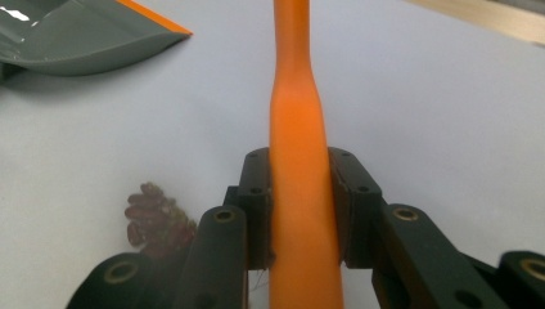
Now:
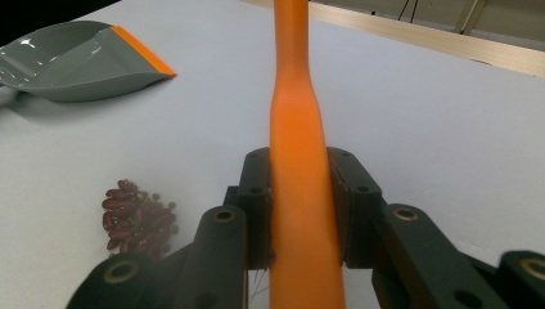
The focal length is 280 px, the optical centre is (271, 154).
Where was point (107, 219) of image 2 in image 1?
[133, 232]
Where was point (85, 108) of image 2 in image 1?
[89, 86]
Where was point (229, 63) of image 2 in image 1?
[254, 32]
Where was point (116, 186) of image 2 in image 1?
[138, 189]
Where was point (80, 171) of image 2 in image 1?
[93, 169]
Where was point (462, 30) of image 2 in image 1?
out of view
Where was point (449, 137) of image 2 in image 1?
[518, 138]
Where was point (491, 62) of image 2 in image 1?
out of view
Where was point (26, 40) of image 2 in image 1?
out of view
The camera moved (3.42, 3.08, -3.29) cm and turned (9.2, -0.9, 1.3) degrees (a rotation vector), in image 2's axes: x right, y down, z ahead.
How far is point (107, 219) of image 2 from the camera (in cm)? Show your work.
In image 1: (133, 232)
Lens distortion: small
Without the rotation = (133, 232) rotated by (-9.2, 0.9, -1.3) degrees = (133, 286)
Shift in y = 286 - 219 = 67 px
Pixels from centre = 286 - 154 = 132 px
Depth = (focal length * move down - pixels from centre * move ahead) / shift = (280 * 3.08 - 132 * (-3.29)) / 67 = (862.4 - (-434.28)) / 67 = 1296.68 / 67 = 19.4 cm
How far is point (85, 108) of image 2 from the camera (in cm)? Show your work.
In image 1: (89, 86)
Lens distortion: small
Without the rotation = (89, 86) rotated by (-9.2, 0.9, -1.3) degrees = (99, 137)
Shift in y = 137 - 108 = 29 px
Pixels from centre = 137 - 154 = -17 px
Depth = (focal length * move down - pixels from centre * move ahead) / shift = (280 * 3.08 - (-17) * (-3.29)) / 29 = (862.4 - 55.93) / 29 = 806.47 / 29 = 27.8 cm
